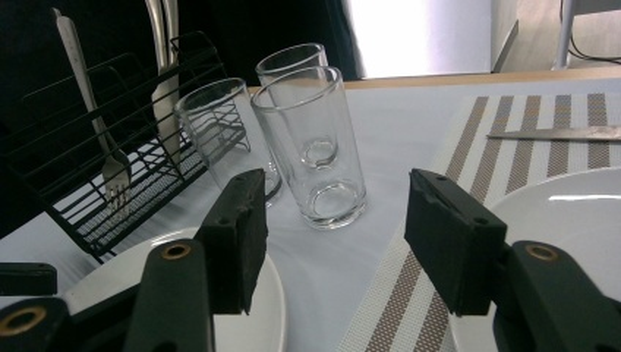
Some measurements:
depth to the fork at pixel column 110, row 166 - 31.5 centimeters
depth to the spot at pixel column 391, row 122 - 35.4 centimeters
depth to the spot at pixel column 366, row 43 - 187.8 centimeters
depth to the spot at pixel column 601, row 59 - 148.5 centimeters
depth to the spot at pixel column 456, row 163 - 26.8 centimeters
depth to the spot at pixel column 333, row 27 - 137.3 centimeters
